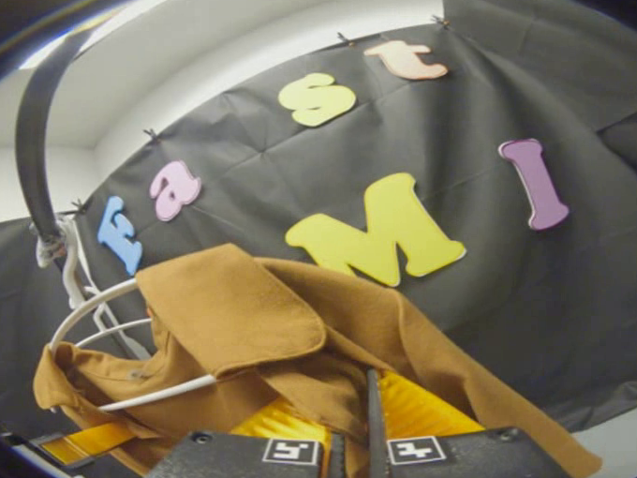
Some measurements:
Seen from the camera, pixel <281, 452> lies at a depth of 65 mm.
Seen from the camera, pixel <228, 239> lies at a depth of 990 mm.
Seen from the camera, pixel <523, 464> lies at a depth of 44 mm.
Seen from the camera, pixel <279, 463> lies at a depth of 60 mm.
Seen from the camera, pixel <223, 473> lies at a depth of 54 mm.
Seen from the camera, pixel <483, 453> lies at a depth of 54 mm.
